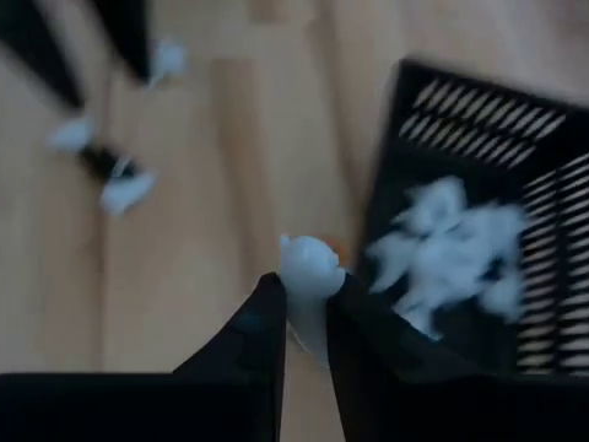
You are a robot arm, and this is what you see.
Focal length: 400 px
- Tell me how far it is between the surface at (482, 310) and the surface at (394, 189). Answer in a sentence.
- Going straight from the surface at (482, 310) to the surface at (394, 189) covers 7.8 centimeters.
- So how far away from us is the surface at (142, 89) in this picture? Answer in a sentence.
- The distance from the camera to the surface at (142, 89) is 24.5 centimeters.
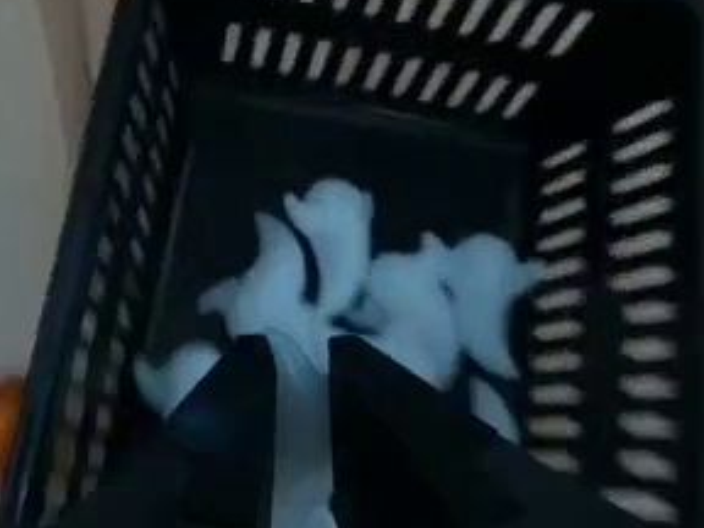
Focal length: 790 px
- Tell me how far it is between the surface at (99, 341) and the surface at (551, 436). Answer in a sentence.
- Going straight from the surface at (99, 341) to the surface at (551, 436) covers 9.5 centimeters.
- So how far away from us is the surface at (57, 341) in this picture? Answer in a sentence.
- The distance from the camera to the surface at (57, 341) is 12.0 centimeters.
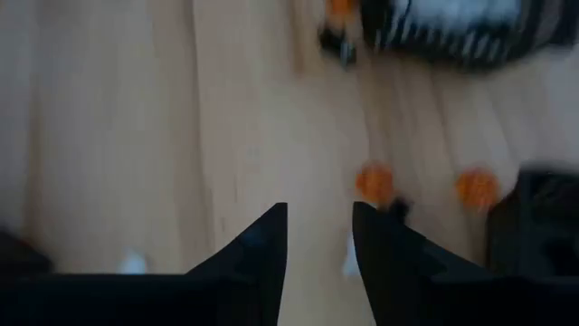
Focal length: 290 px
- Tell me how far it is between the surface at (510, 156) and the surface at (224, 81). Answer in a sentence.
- Going straight from the surface at (510, 156) to the surface at (224, 81) covers 20.0 centimeters.
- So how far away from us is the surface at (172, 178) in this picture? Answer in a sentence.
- The distance from the camera to the surface at (172, 178) is 20.6 centimeters.
